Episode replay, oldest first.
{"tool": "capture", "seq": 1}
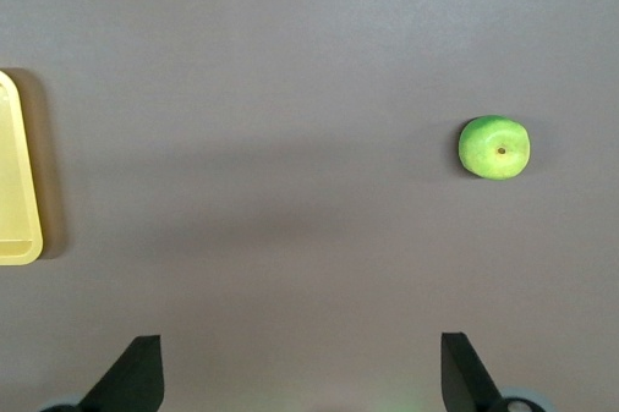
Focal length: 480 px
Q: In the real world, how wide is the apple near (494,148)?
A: 8.3 centimetres
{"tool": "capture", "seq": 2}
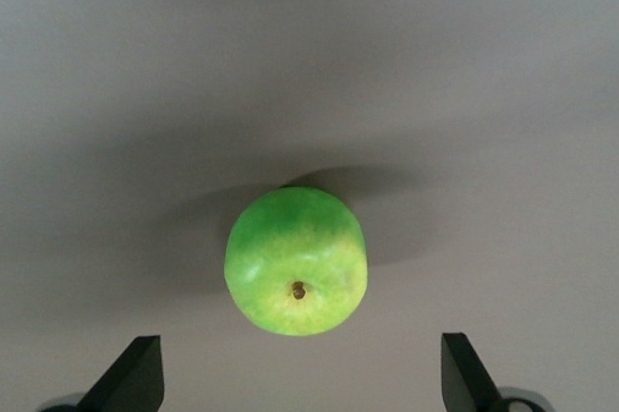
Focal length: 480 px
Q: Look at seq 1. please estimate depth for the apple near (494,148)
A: 54.8 centimetres
